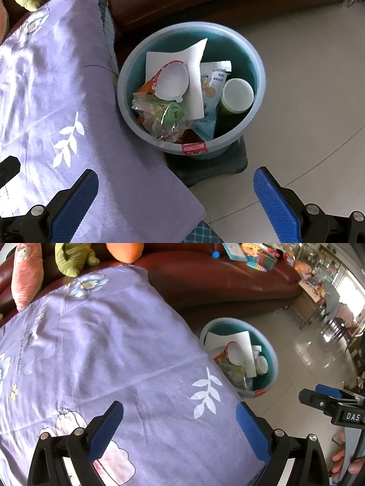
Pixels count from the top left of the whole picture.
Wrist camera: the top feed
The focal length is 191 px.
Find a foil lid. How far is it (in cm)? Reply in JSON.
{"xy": [173, 82], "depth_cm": 28.9}
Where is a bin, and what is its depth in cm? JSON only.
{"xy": [259, 63], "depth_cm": 26.2}
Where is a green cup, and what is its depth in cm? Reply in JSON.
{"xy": [236, 97], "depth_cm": 28.2}
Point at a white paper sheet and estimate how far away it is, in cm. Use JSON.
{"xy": [194, 66], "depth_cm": 27.7}
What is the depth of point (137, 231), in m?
0.170
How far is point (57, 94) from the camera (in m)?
0.249
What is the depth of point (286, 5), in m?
0.633
